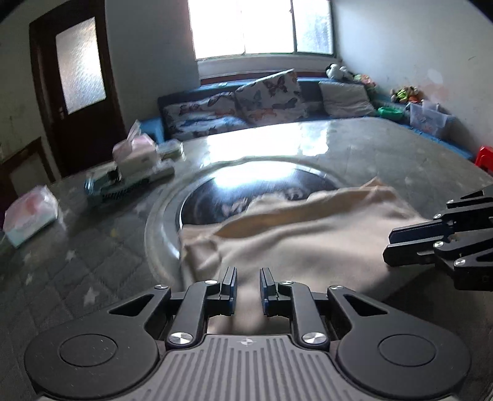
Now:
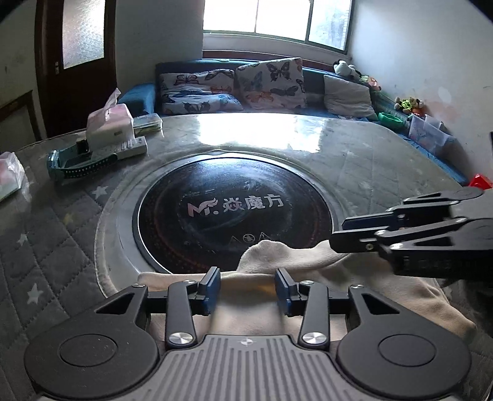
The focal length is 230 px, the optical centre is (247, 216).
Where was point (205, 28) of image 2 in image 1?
[197, 57]
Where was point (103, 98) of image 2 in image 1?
[112, 137]
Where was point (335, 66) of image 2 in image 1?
[327, 71]
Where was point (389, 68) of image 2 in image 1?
[378, 62]
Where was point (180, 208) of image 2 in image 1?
[215, 211]
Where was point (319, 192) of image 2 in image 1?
[331, 182]
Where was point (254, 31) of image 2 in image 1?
[244, 52]
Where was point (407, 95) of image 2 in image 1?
[400, 84]
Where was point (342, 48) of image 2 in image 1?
[330, 52]
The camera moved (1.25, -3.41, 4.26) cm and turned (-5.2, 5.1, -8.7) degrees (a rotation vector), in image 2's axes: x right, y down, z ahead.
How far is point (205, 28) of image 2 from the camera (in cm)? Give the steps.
Match in image 1: (197, 57)
Lens distortion: too large to triangulate
Estimated depth: about 194.0 cm
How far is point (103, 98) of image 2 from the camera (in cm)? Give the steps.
Match in image 1: (112, 137)
Lens distortion: too large to triangulate
Estimated depth: about 167.3 cm
